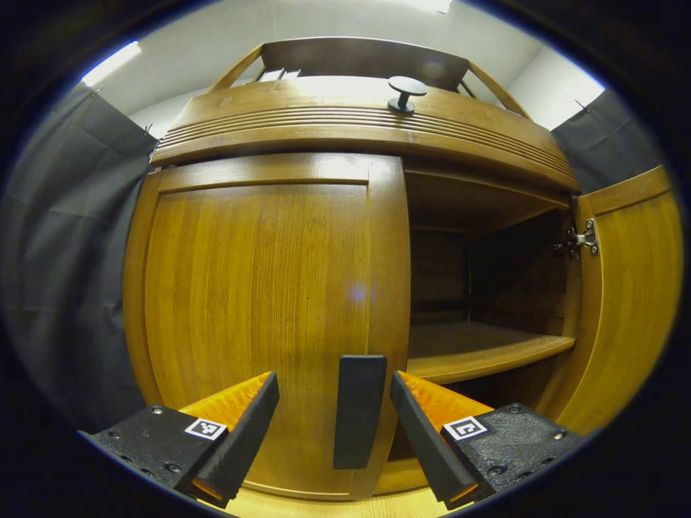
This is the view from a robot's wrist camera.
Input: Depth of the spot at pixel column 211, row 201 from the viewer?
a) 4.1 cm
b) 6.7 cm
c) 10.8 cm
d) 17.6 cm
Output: d) 17.6 cm
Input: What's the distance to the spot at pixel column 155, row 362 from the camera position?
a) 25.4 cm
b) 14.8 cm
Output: b) 14.8 cm
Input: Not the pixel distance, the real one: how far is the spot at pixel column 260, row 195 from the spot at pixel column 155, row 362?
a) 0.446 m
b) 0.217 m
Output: b) 0.217 m
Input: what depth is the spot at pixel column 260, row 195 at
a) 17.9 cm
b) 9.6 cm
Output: a) 17.9 cm
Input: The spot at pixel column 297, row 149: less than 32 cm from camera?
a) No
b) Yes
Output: b) Yes
